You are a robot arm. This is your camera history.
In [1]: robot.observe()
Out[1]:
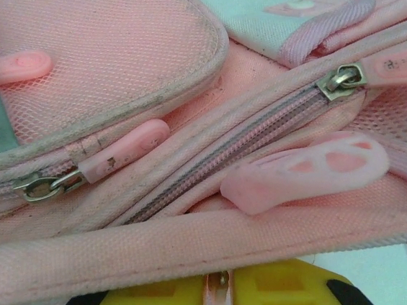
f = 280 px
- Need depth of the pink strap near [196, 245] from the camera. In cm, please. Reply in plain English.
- Relative to the camera, the pink strap near [196, 245] sits at a depth of 6.7 centimetres.
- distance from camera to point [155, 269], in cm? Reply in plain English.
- Point [155, 269] lies at roughly 6.3 centimetres from the camera.
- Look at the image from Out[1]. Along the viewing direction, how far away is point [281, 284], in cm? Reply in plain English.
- The depth of point [281, 284] is 6.8 centimetres.
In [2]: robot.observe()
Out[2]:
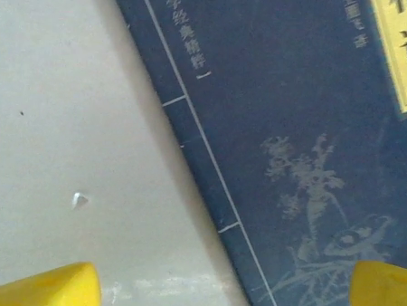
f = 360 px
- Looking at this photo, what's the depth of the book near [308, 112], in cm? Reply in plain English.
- The book near [308, 112] is at a depth of 13.0 centimetres.
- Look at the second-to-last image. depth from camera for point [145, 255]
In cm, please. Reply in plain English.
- From where the picture was taken, point [145, 255] is about 6.5 centimetres away.
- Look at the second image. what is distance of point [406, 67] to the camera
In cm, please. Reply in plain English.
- The estimated depth of point [406, 67] from the camera is 13.7 centimetres.
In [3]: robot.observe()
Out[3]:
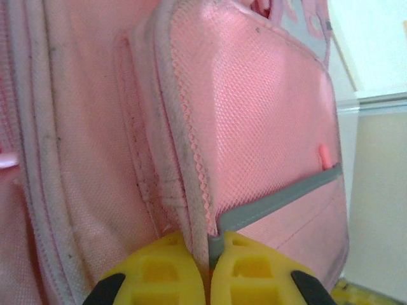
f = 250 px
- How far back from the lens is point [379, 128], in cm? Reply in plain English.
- The camera sees point [379, 128] at a depth of 70.4 centimetres.
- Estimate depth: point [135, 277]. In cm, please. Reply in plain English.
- Point [135, 277] appears at a camera distance of 6.2 centimetres.
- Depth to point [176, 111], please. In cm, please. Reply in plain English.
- From the look of it, point [176, 111] is 8.3 centimetres from the camera.
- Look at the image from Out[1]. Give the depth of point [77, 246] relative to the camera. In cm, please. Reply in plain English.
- Seen from the camera, point [77, 246] lies at a depth of 6.6 centimetres.
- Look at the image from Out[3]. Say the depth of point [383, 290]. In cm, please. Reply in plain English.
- From where the picture was taken, point [383, 290] is about 56.6 centimetres away.
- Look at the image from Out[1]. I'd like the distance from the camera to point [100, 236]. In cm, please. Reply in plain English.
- The distance from the camera to point [100, 236] comes out to 6.9 centimetres.
